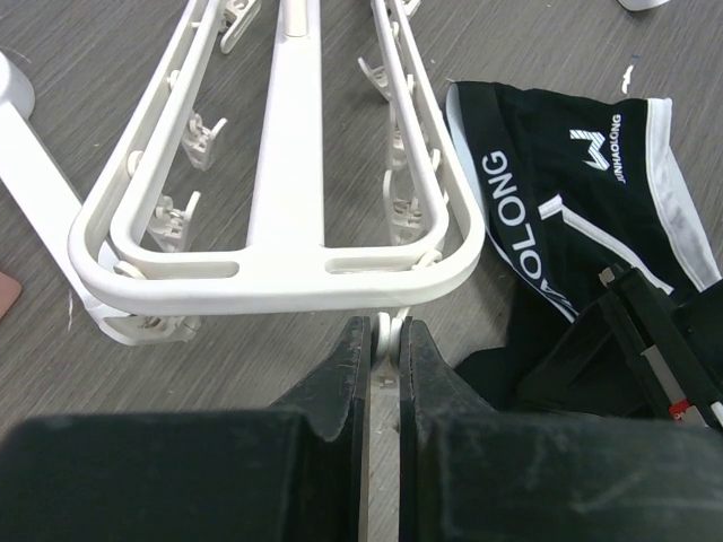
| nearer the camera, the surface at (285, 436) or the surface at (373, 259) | The surface at (285, 436). |
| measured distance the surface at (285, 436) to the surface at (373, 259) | 119 millimeters. |
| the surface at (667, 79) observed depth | 397 millimeters. |
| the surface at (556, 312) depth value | 322 millimeters. |
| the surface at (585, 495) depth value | 30 millimeters. |
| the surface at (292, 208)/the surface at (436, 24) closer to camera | The surface at (292, 208). |
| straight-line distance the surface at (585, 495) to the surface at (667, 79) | 476 millimeters. |
